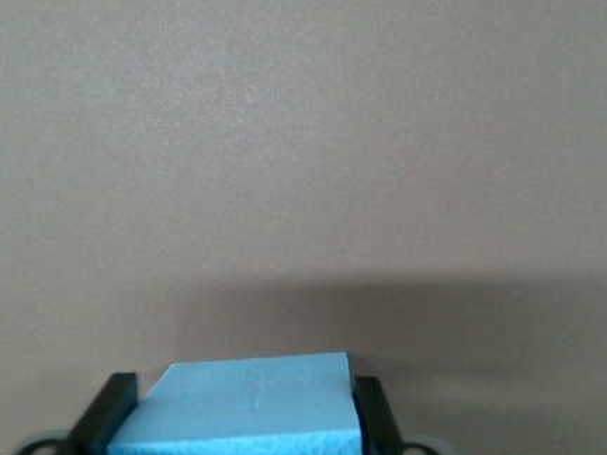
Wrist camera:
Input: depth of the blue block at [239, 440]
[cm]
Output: Somewhere near 12.3 centimetres.
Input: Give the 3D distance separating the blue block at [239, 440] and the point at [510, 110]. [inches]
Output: 5.0 inches or so.
